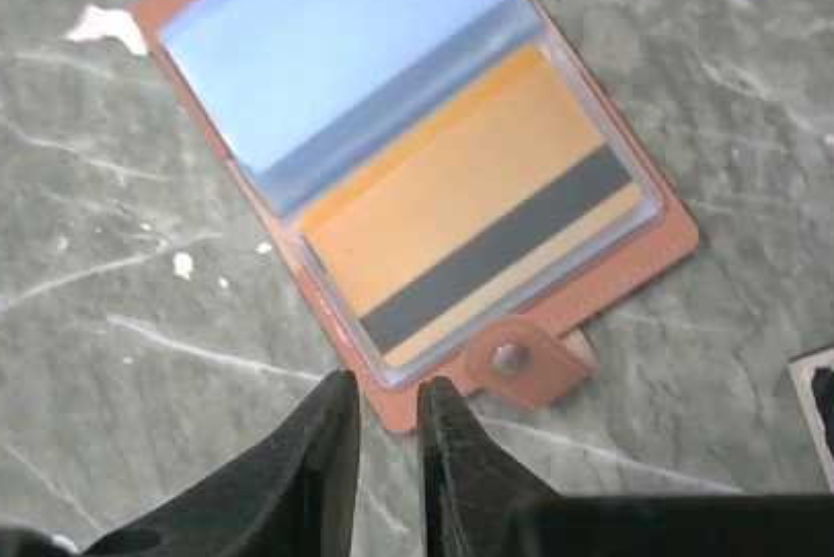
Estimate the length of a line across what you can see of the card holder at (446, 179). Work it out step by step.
True size: about 10.4 cm
Edge pixels: (273, 239), (562, 37)
Apparent size = sqrt((562 - 273)^2 + (239 - 37)^2) = 353 px
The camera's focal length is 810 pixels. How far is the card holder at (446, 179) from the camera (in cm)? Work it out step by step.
Distance = focal length * true size / apparent size = 810 * 10.4 / 353 = 23.9 cm
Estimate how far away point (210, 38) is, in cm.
24.5
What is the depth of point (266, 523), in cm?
8.0
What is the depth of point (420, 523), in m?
0.242
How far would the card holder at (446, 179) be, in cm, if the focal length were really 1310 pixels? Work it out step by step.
Distance = focal length * true size / apparent size = 1310 * 10.4 / 353 = 38.6 cm
